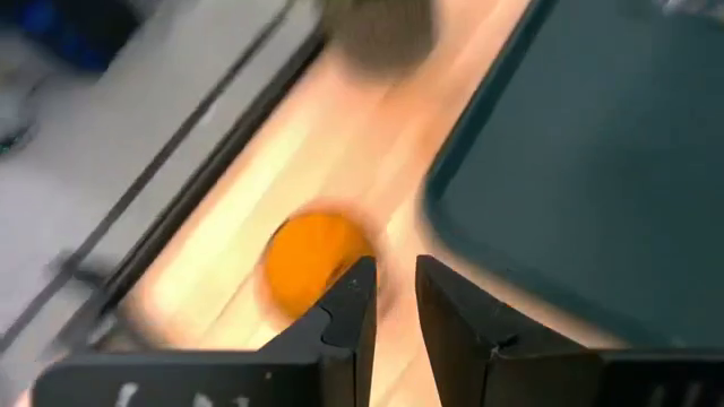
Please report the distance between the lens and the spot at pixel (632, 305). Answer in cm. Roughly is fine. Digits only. 30
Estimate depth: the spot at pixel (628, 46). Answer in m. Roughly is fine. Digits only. 0.39
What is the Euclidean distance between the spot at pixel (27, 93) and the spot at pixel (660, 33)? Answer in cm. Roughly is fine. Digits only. 302
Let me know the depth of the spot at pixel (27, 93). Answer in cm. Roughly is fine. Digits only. 219
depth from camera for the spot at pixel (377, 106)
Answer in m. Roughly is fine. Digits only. 0.44
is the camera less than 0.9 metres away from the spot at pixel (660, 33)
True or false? true
